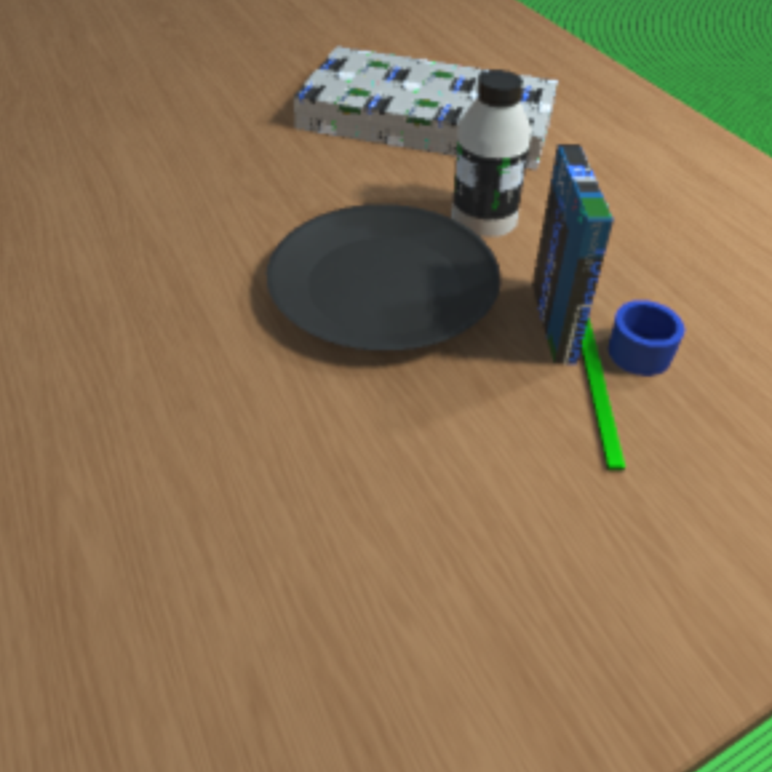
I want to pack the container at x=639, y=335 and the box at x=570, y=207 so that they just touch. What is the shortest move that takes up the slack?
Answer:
0.9 inches
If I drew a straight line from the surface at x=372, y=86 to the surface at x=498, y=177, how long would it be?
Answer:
7.8 inches
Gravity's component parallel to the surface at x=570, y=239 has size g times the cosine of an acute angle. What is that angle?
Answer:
1 degree
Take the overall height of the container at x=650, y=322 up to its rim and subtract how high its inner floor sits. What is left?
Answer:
0.9 inches
